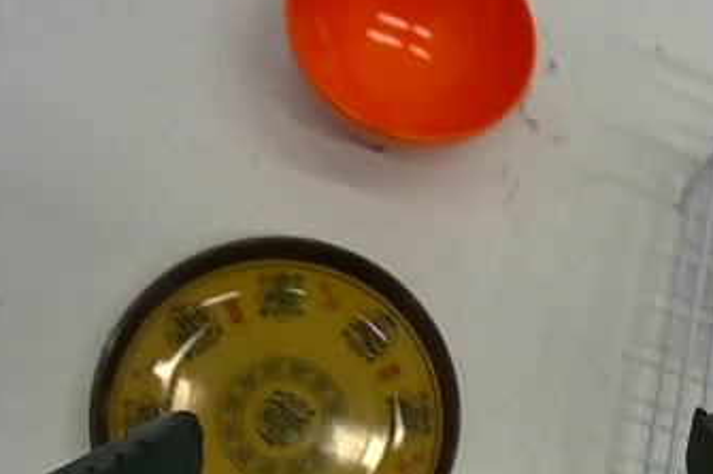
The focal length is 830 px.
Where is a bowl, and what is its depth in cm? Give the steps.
Location: (409, 20)
Opposite edges: (288, 28), (533, 28)
Size in the image = 533 − 288 = 245 px
Real size ≈ 11.0 cm
Depth = focal length × real size / size in the image = 830 × 11.0 / 245 = 37.3 cm
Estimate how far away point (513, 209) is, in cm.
41.8
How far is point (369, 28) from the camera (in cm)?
38.5
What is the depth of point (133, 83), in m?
0.374
